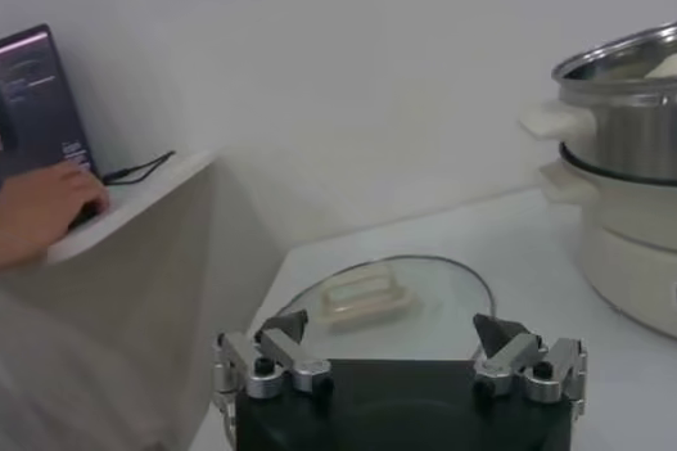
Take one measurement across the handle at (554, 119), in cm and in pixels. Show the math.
True size ≈ 6.6 cm
Edges: (519, 118), (595, 122)
Size in the image = √((595 - 519)² + (122 - 118)²) = 76 px
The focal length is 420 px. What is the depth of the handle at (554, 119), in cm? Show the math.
Depth = focal length × true size / size in the image = 420 × 6.6 / 76 = 36.5 cm
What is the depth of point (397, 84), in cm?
65.0
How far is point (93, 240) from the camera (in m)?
0.433
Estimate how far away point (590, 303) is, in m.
0.416
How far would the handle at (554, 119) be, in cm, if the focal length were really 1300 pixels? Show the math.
Depth = focal length × true size / size in the image = 1300 × 6.6 / 76 = 112.9 cm
